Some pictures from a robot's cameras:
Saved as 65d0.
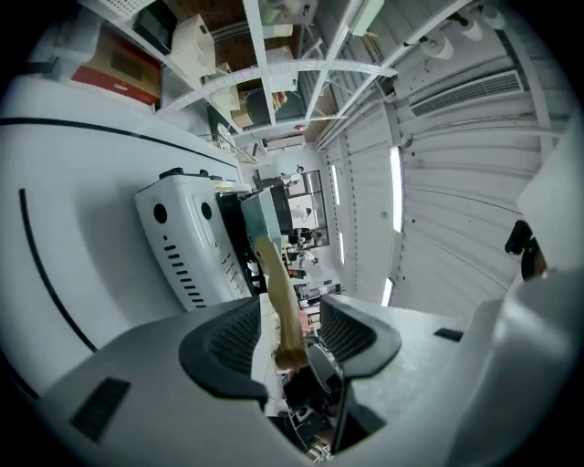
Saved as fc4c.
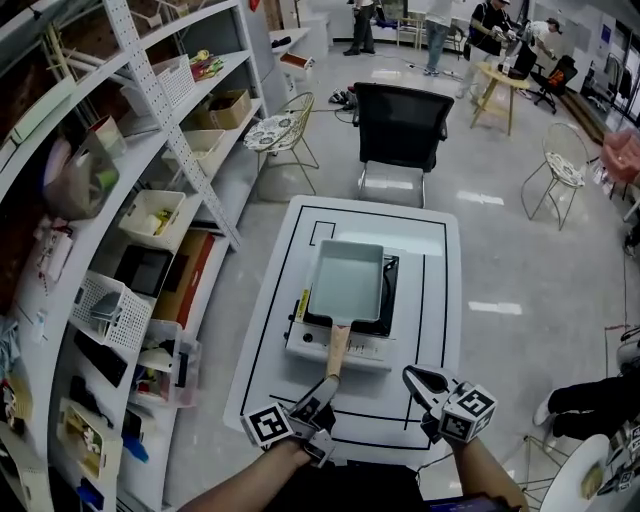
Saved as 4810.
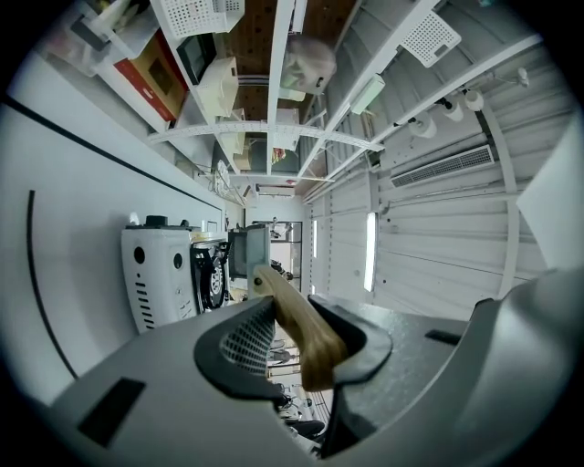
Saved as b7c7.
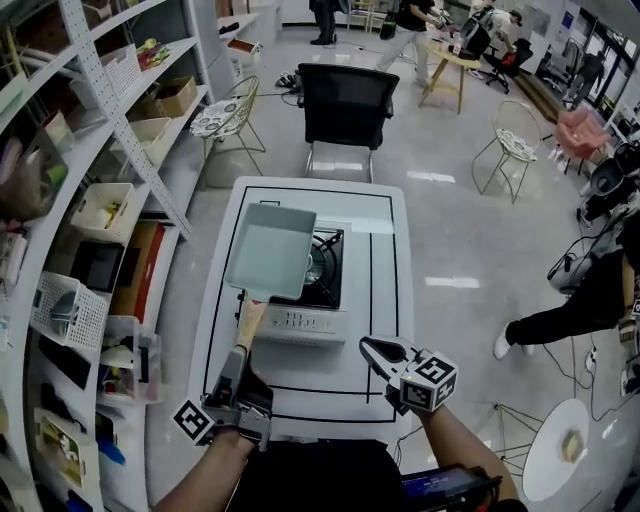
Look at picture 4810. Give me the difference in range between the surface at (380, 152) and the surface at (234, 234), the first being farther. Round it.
0.3 meters
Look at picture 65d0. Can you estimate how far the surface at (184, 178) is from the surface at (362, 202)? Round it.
3.8 meters
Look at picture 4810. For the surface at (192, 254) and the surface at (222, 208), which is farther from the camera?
the surface at (222, 208)
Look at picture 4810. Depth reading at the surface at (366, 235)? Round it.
2.5 meters
